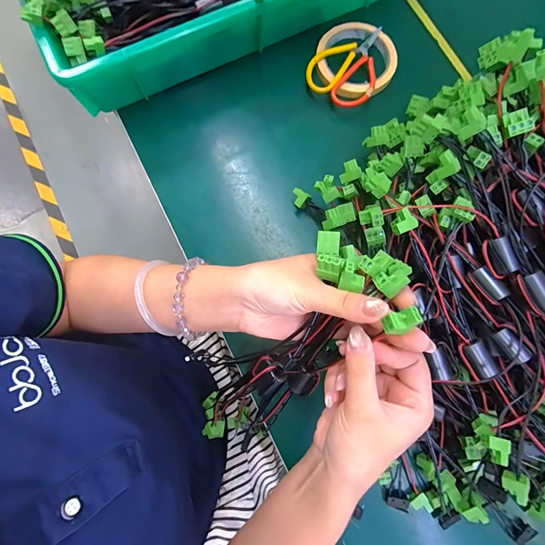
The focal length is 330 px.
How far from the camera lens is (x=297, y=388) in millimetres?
282

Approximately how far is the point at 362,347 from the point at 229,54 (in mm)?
369

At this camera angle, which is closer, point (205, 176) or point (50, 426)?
point (50, 426)

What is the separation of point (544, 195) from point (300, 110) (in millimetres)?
268

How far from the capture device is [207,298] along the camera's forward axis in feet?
0.779

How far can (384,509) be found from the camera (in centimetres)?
30.9

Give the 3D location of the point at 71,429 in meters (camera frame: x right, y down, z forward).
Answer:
(-0.127, 0.099, 0.209)

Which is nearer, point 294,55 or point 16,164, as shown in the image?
point 294,55

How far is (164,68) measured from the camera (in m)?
0.362

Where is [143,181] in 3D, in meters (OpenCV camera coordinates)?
(-0.506, -0.358, 1.287)

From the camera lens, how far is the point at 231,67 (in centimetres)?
40.0

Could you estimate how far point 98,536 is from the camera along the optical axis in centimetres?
19.3

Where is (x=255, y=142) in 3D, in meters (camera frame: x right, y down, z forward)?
(-0.020, -0.153, 0.385)

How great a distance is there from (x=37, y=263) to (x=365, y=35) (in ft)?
1.448

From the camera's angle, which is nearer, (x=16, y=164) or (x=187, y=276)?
(x=187, y=276)

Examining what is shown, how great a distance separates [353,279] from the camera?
0.677 ft

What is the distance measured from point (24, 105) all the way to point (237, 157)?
1610 mm

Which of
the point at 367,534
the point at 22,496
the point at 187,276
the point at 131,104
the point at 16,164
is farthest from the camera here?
the point at 16,164

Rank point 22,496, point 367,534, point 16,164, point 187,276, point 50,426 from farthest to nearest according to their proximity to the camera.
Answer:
point 16,164, point 367,534, point 187,276, point 50,426, point 22,496

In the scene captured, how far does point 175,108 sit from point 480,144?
1.067 feet

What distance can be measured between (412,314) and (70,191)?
1.487 meters

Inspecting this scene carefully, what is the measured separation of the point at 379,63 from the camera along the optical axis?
0.403m

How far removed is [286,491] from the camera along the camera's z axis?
254 mm
